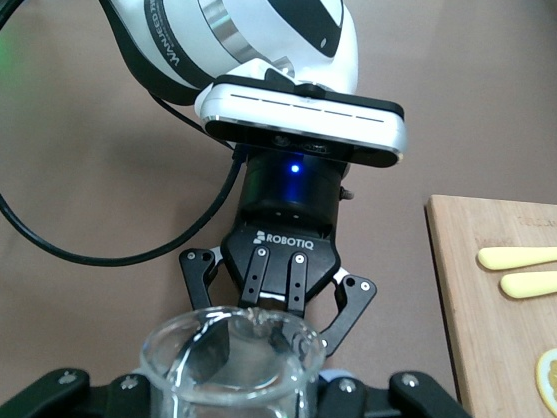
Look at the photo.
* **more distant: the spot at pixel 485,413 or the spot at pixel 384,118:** spot at pixel 485,413
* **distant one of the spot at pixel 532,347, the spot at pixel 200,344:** spot at pixel 532,347
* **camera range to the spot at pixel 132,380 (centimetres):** 11.1
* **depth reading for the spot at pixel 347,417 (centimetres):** 9.6
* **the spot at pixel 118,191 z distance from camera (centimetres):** 40.7
